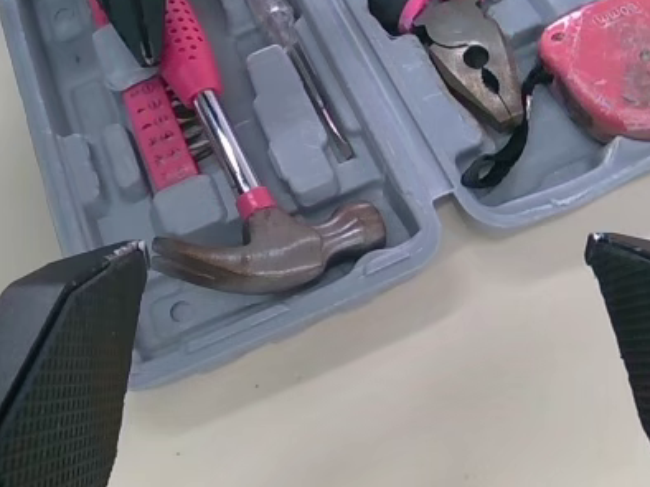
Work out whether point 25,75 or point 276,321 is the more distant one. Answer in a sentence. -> From the camera's viewpoint, the farther of point 25,75 and point 276,321 is point 25,75.
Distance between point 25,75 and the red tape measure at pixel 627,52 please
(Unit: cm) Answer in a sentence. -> Measured in 3D, the distance from point 25,75 to the red tape measure at pixel 627,52 is 22.3 centimeters.
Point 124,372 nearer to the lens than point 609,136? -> yes
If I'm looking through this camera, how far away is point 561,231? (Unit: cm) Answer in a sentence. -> From the viewpoint of this photo, point 561,231 is 22.3 centimeters away.
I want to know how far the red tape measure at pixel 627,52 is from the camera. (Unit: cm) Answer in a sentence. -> The range from the camera to the red tape measure at pixel 627,52 is 22.8 centimeters.
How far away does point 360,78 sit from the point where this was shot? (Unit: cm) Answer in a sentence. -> The distance between the lens and point 360,78 is 23.6 centimeters.
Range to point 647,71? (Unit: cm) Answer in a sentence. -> The estimated depth of point 647,71 from the camera is 22.5 centimeters.
